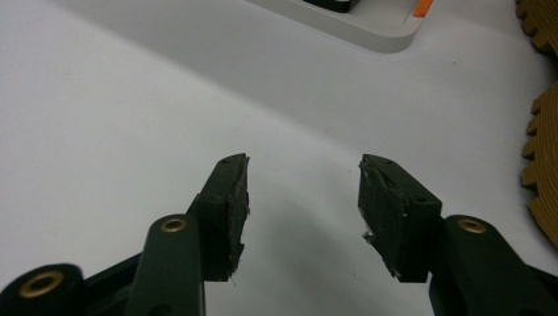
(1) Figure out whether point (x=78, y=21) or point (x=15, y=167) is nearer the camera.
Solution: Point (x=15, y=167).
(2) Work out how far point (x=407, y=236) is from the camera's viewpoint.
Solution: 7.1 cm.
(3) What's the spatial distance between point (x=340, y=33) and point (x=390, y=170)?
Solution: 13.0 cm.
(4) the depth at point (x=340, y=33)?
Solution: 18.4 cm.
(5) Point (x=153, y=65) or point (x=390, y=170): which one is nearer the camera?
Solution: Point (x=390, y=170).
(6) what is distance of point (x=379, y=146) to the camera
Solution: 14.7 cm.
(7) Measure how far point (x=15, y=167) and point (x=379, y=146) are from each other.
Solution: 17.6 cm.
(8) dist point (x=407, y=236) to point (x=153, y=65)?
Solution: 16.3 cm.
